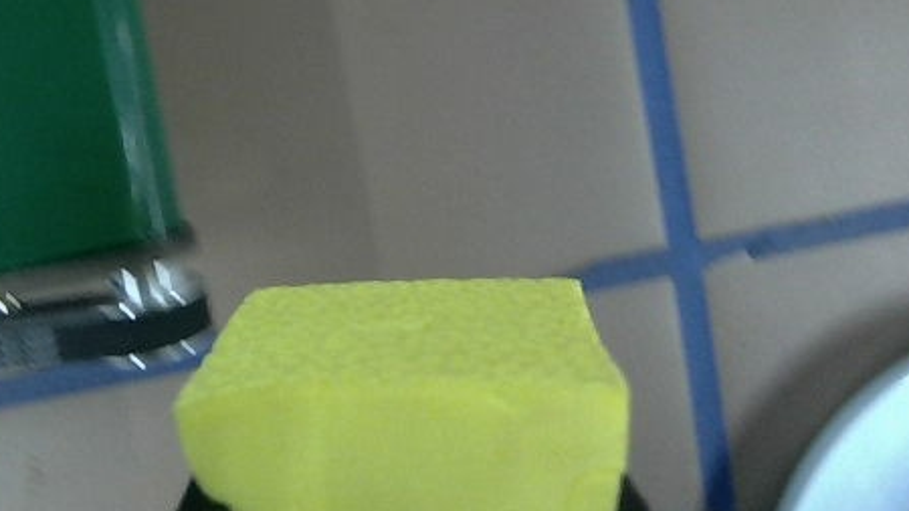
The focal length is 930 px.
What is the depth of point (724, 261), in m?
0.294
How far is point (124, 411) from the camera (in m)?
0.293
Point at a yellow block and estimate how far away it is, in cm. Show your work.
Location: (409, 443)
Edges: (184, 446), (625, 446)
Span in the image = 625 − 184 = 441 px
Actual span ≈ 5.9 cm
Distance = focal length × actual span ÷ span in the image = 930 × 5.9 ÷ 441 = 12.4 cm
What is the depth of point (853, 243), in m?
0.295
